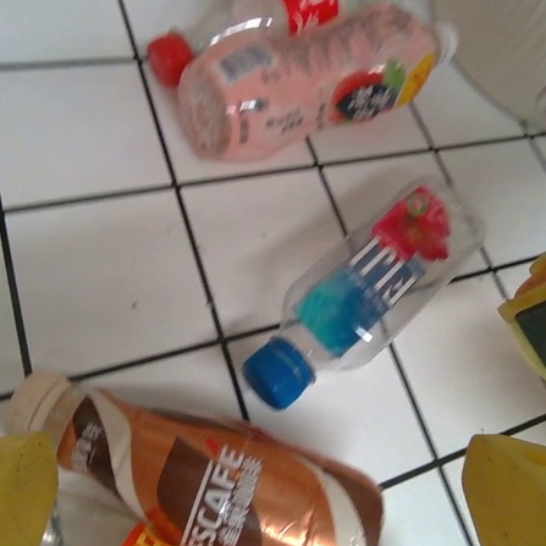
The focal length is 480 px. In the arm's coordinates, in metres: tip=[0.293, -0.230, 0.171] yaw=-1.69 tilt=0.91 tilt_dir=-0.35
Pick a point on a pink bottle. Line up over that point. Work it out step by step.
Pink bottle: pixel (259, 89)
Where the gripper would land: (181, 474)
Error right in the picture ~ 0.028 m
Error up in the picture ~ 0.191 m
Picture right, in the arm's axes = (cos(yaw), sin(yaw)) = (cos(-1.69), sin(-1.69)) = (-0.119, -0.993)
Picture up, in the arm's axes = (-sin(yaw), cos(yaw)) = (0.993, -0.119)
Move = error right * picture right + error up * picture up = 0.028 * (-0.119, -0.993) + 0.191 * (0.993, -0.119) = (0.186, -0.051) m
New position = tip + move = (0.293, -0.230) + (0.186, -0.051) = (0.479, -0.281) m
Distance to move = sqrt(0.186**2 + (-0.051)**2) = 0.193 m
Lined up to begin with (within 0.02 m)? 0.193 >= 0.02, so no
